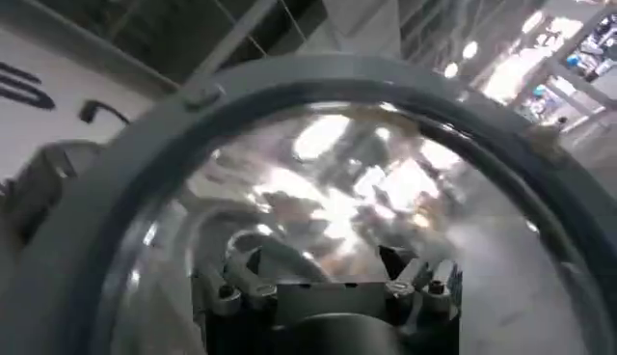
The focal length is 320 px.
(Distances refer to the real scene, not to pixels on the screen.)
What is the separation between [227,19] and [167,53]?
0.856 metres

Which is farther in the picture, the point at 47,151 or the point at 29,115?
the point at 29,115

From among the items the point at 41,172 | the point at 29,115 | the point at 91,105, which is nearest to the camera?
the point at 41,172

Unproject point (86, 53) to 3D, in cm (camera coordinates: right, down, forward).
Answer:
(-197.0, -111.1, 282.5)

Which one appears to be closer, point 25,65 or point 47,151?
point 47,151

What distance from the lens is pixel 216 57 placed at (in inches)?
150.08

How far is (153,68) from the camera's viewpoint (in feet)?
12.824

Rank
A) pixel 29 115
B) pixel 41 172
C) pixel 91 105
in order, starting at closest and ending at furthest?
1. pixel 41 172
2. pixel 29 115
3. pixel 91 105

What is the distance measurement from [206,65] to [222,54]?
0.245m

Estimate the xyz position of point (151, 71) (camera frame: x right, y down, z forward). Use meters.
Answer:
(-1.863, -1.276, 3.815)

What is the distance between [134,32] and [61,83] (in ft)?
4.981

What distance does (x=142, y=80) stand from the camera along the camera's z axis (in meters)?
3.418

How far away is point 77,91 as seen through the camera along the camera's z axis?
2.272 m

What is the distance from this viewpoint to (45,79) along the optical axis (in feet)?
6.814

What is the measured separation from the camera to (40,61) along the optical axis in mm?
2183

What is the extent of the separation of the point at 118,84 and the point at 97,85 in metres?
0.324

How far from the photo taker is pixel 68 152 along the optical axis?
1.577ft

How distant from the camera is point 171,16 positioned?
139.28 inches

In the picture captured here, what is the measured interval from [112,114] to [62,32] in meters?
1.068

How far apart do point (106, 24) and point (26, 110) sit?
187.5cm

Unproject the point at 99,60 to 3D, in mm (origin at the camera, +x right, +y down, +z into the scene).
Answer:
(-1927, -1095, 2945)

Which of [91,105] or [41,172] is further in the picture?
[91,105]

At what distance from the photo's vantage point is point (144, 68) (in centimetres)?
370.5
